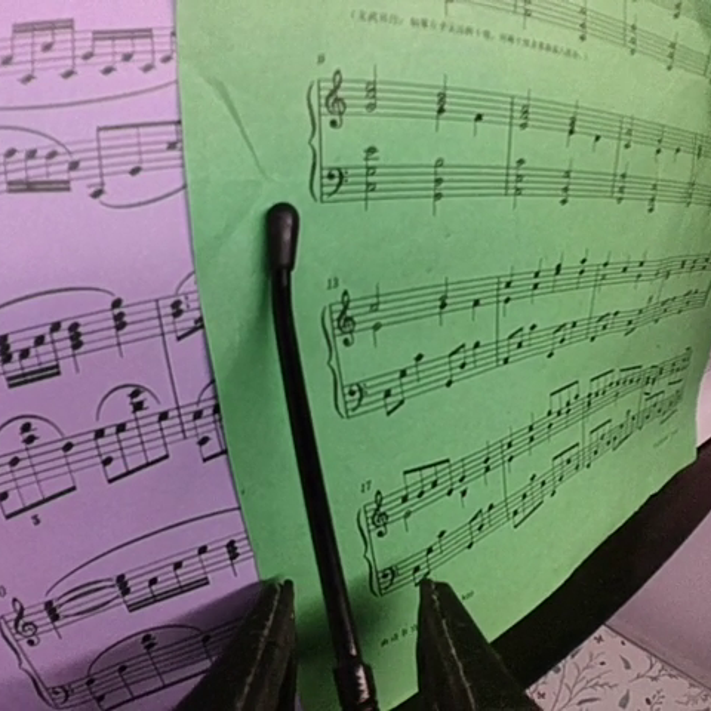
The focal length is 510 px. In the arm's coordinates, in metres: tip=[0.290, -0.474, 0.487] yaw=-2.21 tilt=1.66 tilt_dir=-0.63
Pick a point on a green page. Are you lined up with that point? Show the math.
Green page: pixel (523, 371)
Going straight down, the gripper lands at: (352, 663)
Offset right in the picture ~ 0.042 m
Offset up in the picture ~ 0.049 m
Picture right, in the arm's axes = (cos(yaw), sin(yaw)) = (cos(-2.21), sin(-2.21)) = (-0.597, -0.803)
Picture up, in the arm's axes = (-sin(yaw), cos(yaw)) = (0.803, -0.597)
Move = offset right * picture right + offset up * picture up = 0.042 * (-0.597, -0.803) + 0.049 * (0.803, -0.597) = (0.014, -0.063) m
Target = tip + move = (0.290, -0.474) + (0.014, -0.063) = (0.304, -0.537) m
Distance to move = sqrt(0.014**2 + (-0.063)**2) = 0.065 m
Lined up (within 0.02 m)? 0.065 >= 0.02, so no
